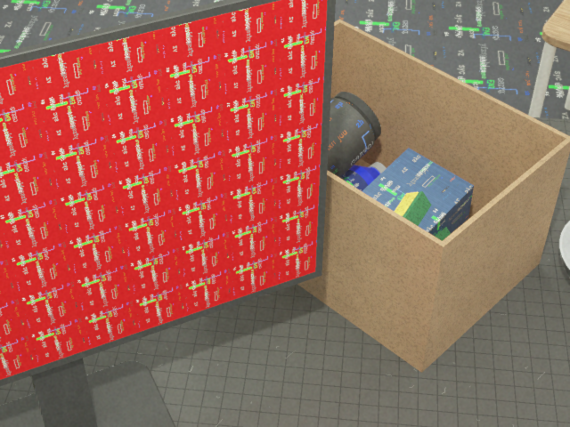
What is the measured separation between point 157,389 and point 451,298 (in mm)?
365

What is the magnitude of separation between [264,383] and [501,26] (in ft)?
7.170

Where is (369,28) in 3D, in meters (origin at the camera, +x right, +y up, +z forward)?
(0.265, 0.582, 3.070)

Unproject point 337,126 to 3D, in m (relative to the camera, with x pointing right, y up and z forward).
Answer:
(0.069, 0.115, 1.290)

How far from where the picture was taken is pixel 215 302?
105.8cm

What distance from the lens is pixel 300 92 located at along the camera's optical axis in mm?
916

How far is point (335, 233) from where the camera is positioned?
117.9cm

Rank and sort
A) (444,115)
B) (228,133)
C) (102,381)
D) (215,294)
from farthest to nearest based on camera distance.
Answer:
(444,115), (102,381), (215,294), (228,133)

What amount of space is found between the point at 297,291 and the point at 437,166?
9.75 inches

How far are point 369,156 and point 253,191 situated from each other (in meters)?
0.526

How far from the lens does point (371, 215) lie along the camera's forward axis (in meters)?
1.109

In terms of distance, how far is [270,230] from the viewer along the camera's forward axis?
102.2 cm

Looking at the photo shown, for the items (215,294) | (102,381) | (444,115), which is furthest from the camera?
(444,115)

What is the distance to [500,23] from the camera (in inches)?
122.00

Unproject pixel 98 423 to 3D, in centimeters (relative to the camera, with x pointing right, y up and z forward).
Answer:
(-21.6, -24.4, 112.8)

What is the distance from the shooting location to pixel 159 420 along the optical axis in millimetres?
1132

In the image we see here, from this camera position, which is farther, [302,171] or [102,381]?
[102,381]

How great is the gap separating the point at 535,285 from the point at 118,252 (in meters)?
0.617

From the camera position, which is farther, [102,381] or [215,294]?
[102,381]

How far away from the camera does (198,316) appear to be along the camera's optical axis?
1060mm

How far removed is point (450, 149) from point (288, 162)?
43.4 cm

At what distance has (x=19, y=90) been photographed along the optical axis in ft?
2.563
